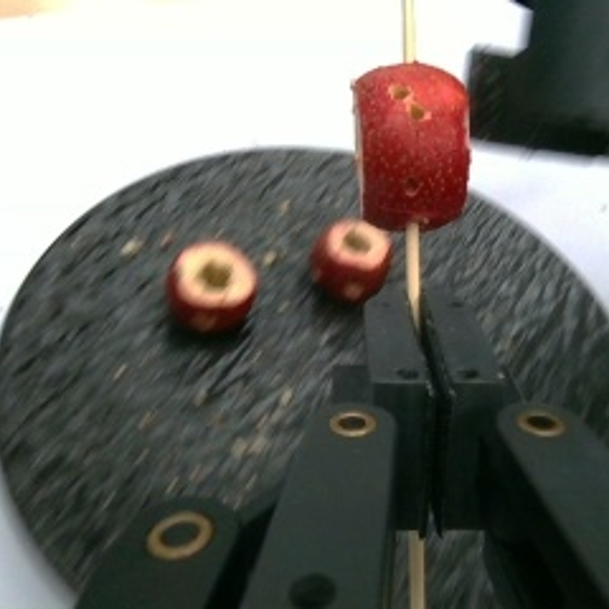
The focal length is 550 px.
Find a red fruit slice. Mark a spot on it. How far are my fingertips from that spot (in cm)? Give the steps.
Where the fingertips would meet: at (402, 341), depth ~ 11.4 cm
Red fruit slice: at (412, 145), depth ~ 9.2 cm
Ahead = object depth - fingertip depth = 9.2 - 11.4 = -2.2 cm
Right of the fingertips ~ 0.0 cm
Down from the fingertips ~ -3.4 cm
Straight-line distance = sqrt(ahead**2 + right**2 + down**2) = sqrt((-2.2)**2 + 0.0**2 + (-3.4)**2) = 4.0 cm
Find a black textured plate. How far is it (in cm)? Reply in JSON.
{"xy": [148, 412], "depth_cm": 16.2}
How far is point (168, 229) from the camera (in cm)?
20.9
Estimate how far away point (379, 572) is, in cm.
4.9
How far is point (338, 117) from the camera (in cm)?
31.6
